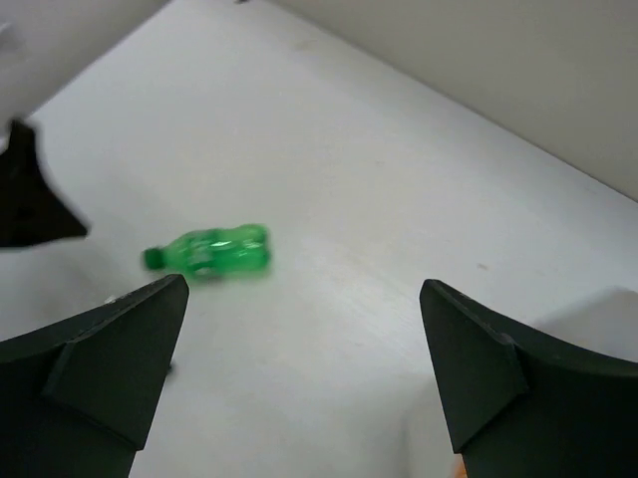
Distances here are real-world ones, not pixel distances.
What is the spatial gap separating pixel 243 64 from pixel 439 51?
1.057 ft

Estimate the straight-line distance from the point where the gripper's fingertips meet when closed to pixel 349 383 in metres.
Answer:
0.360

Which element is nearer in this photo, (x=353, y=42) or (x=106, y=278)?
(x=106, y=278)

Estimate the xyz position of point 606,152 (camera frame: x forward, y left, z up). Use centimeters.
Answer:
(52.6, -39.2, 12.6)

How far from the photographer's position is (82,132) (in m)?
0.627

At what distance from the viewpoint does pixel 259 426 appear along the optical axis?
458 mm

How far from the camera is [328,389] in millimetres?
471

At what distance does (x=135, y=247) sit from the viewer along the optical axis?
0.548 meters

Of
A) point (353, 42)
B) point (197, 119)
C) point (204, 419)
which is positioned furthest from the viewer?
point (353, 42)

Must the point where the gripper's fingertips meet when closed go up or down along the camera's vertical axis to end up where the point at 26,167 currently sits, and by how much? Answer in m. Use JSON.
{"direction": "up", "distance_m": 0.075}

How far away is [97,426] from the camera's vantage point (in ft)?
0.301

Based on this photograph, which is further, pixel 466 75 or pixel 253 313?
pixel 466 75

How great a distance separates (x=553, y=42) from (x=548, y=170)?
0.182 meters

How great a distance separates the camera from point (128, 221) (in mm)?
564

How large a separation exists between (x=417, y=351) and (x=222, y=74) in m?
0.541

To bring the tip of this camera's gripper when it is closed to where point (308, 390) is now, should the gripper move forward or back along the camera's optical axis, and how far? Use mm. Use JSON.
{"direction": "forward", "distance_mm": 322}

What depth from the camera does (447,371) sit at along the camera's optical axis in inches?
4.74

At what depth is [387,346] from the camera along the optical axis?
0.488 meters

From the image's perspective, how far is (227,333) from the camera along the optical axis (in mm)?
500

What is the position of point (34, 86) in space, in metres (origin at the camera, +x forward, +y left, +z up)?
(0.630, 0.465, 0.260)

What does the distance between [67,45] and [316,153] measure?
451mm

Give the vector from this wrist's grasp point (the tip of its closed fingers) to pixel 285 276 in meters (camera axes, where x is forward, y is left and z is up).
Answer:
(0.376, 0.039, -0.026)

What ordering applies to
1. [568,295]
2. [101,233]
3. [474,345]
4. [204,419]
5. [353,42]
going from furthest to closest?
1. [353,42]
2. [101,233]
3. [568,295]
4. [204,419]
5. [474,345]

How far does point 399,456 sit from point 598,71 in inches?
19.92

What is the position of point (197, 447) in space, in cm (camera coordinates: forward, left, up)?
(45.2, 14.2, -23.7)

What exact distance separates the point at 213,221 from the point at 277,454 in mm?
315

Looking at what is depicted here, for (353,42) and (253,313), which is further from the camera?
(353,42)
